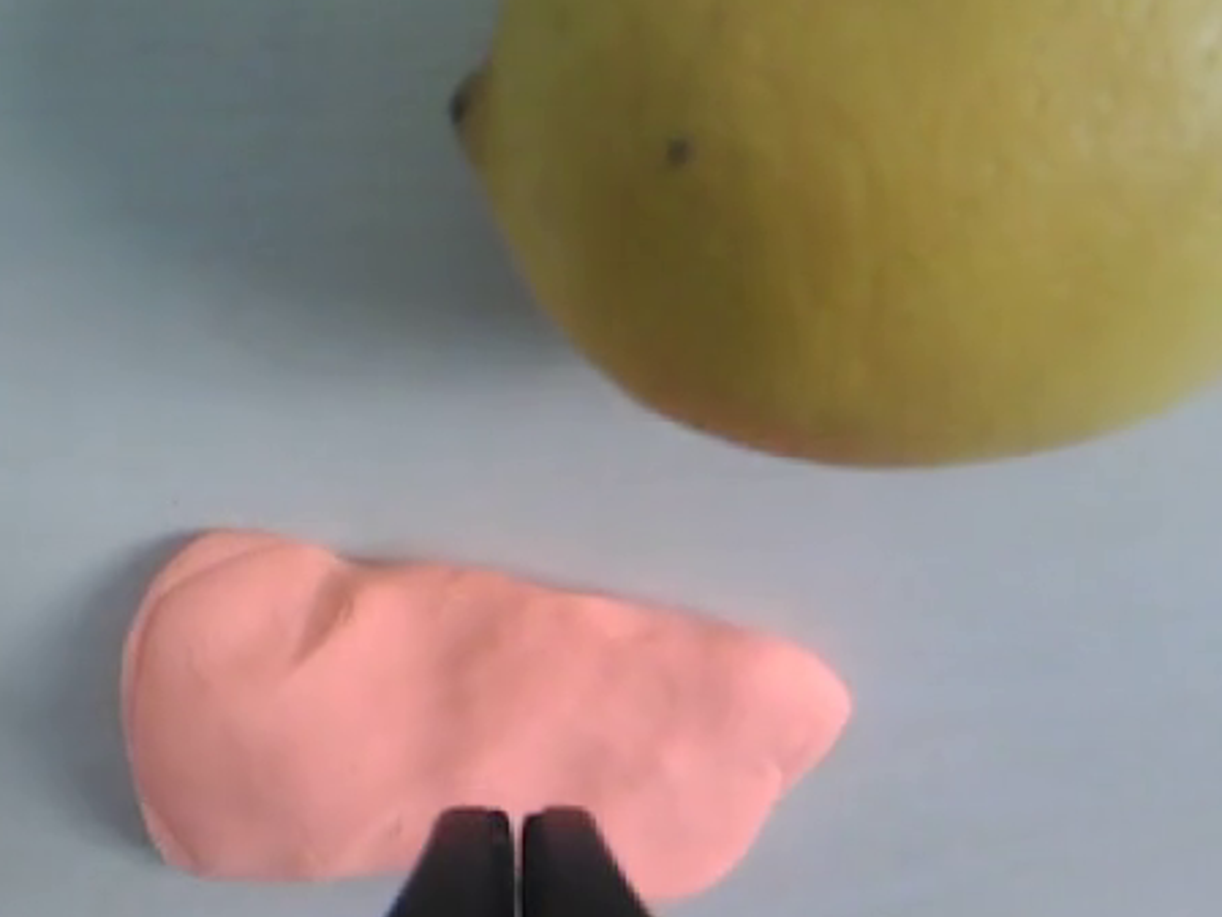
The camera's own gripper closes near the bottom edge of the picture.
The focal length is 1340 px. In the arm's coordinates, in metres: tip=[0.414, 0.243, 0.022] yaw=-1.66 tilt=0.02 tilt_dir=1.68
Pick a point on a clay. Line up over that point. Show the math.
Clay: pixel (319, 697)
Where the gripper would land: (522, 730)
Offset right in the image ≈ -0.023 m
Offset up in the image ≈ 0.003 m
Image right, in the arm's axes = (cos(yaw), sin(yaw)) = (cos(-1.66), sin(-1.66)) = (-0.089, -0.996)
Image up, in the arm's axes = (-sin(yaw), cos(yaw)) = (0.996, -0.089)
Move = offset right * image right + offset up * image up = -0.023 * (-0.089, -0.996) + 0.003 * (0.996, -0.089) = (0.005, 0.023) m
New position = tip + move = (0.414, 0.243) + (0.005, 0.023) = (0.419, 0.266) m
Distance to move = sqrt(0.005^2 + 0.023^2) = 0.024 m
Lined up before the move (within 0.02 m)? 0.024 >= 0.02, so no
